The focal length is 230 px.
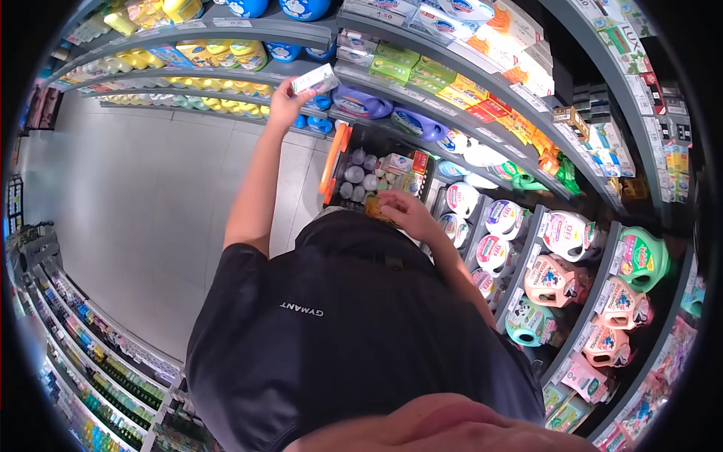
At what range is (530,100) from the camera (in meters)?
0.32

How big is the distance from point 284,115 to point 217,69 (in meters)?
0.50

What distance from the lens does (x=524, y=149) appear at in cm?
64.4

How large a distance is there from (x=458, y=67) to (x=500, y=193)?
48.51 inches

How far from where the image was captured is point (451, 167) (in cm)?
129.6

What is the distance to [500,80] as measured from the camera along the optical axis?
1.047ft

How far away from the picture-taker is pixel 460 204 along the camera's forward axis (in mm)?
1332

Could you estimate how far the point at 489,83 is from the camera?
33.6cm

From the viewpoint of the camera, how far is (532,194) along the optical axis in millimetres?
1064

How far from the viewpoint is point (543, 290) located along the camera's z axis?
25.83 inches

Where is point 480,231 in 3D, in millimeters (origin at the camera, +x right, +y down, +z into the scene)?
(637, 39, 1101)

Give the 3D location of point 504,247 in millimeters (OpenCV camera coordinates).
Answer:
(701, 113, 954)

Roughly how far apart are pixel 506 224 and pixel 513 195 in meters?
0.44

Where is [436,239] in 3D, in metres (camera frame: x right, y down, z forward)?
(0.152, 0.031, 0.434)

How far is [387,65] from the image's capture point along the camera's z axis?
479 mm

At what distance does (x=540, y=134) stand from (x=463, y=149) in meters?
0.39

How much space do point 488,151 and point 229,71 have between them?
1.10 meters

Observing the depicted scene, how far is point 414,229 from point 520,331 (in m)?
0.73
